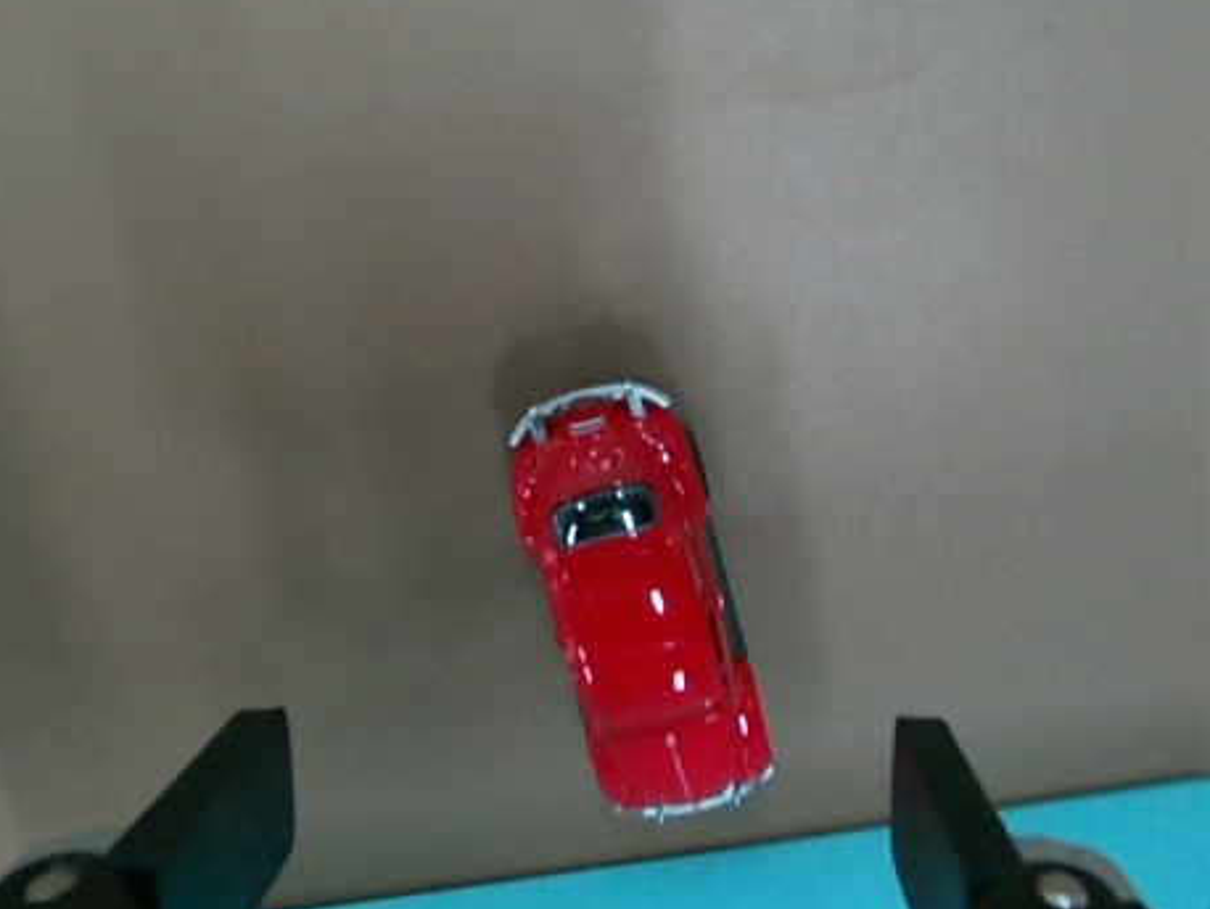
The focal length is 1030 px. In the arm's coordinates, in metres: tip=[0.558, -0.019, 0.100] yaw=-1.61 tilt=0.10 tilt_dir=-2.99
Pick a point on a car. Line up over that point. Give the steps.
Car: pixel (606, 471)
Spot straight below the gripper: (612, 571)
Gap right in the picture ≈ -0.002 m
Gap up in the picture ≈ 0.021 m
Picture right, in the arm's axes = (cos(yaw), sin(yaw)) = (cos(-1.61), sin(-1.61)) = (-0.039, -0.999)
Picture up, in the arm's axes = (-sin(yaw), cos(yaw)) = (0.999, -0.039)
Move = gap right × picture right + gap up × picture up = -0.002 × (-0.039, -0.999) + 0.021 × (0.999, -0.039) = (0.021, 0.001) m
Target = tip + move = (0.558, -0.019) + (0.021, 0.001) = (0.579, -0.018) m
Distance to move = √(0.021² + 0.001²) = 0.021 m
Lined up before moving (within 0.02 m)? 0.021 ≥ 0.02, so no
